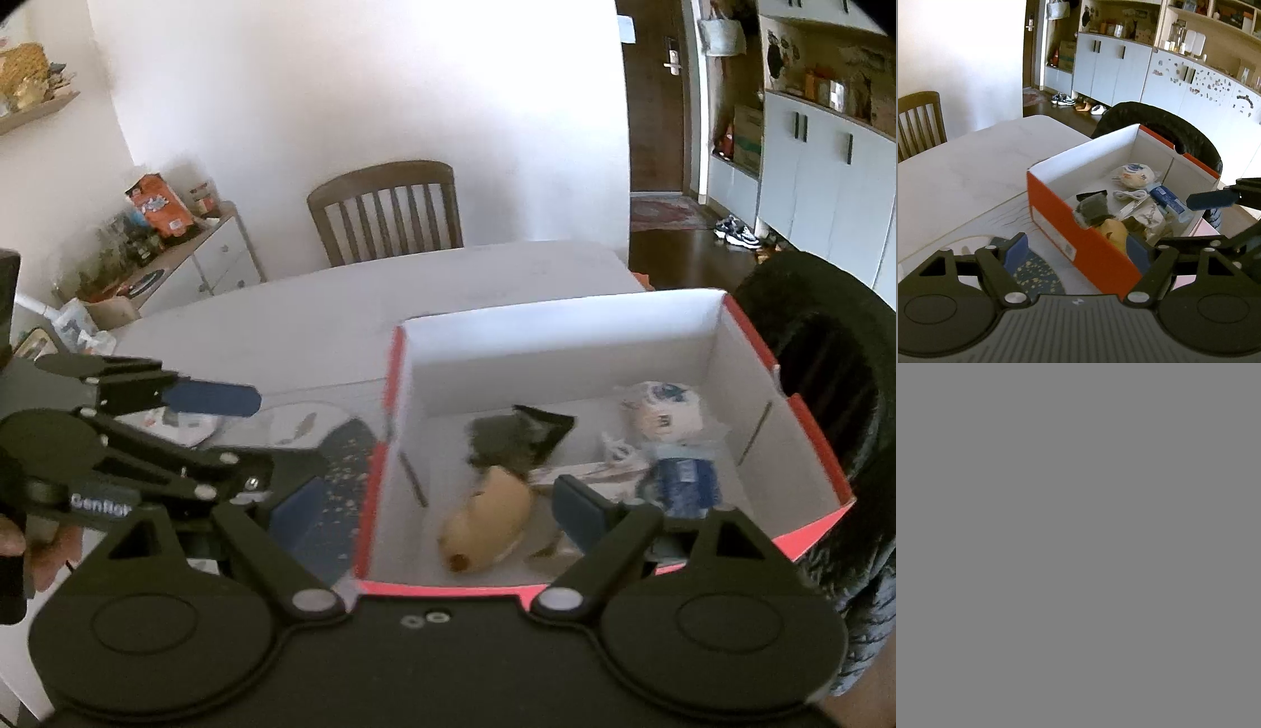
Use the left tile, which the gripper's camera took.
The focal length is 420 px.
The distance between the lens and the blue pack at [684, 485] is 234 millimetres.
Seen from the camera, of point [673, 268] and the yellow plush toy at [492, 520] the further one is point [673, 268].
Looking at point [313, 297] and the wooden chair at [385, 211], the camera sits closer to point [313, 297].
